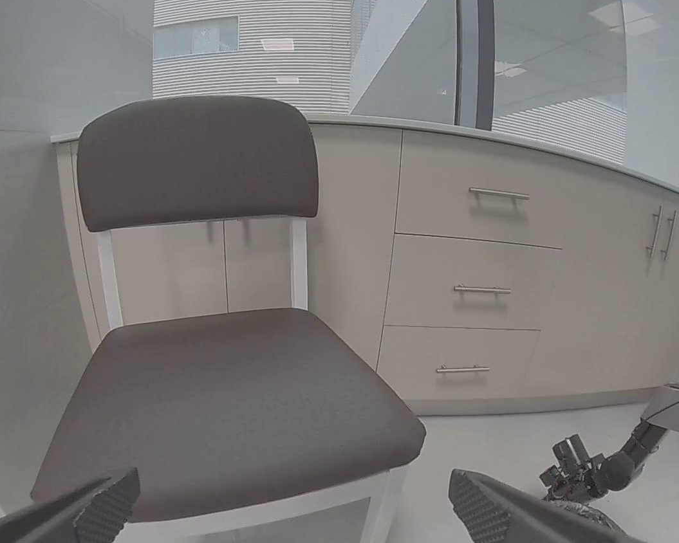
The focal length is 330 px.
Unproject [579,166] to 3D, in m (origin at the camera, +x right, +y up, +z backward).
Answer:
(0.588, 0.265, -0.724)

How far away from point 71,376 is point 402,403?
0.824m

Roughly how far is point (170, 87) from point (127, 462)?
139.2 cm

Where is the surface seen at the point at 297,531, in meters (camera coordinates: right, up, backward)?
(-0.071, -0.539, -0.563)

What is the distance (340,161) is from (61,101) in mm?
689

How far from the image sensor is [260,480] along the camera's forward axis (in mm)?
225

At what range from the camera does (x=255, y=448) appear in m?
0.250

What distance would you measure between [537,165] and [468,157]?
0.177 meters

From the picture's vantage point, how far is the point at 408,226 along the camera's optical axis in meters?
0.741

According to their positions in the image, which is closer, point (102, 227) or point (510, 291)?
point (102, 227)

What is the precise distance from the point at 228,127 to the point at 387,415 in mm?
462

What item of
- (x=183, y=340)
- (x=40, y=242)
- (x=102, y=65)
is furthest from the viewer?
(x=102, y=65)

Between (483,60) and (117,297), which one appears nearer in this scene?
(117,297)

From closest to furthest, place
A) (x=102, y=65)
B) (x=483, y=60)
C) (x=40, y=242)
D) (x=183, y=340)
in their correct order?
(x=183, y=340)
(x=40, y=242)
(x=102, y=65)
(x=483, y=60)

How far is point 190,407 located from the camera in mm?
292

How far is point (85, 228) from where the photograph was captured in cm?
66.5

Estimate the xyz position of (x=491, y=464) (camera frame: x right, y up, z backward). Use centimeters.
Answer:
(43.1, -50.8, -78.6)

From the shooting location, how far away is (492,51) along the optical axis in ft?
3.396

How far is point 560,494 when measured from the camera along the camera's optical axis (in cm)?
48.7

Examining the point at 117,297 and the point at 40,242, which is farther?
the point at 40,242

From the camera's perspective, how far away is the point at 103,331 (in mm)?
745

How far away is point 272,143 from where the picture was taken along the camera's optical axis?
51.8cm

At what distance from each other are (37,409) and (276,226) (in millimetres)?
695
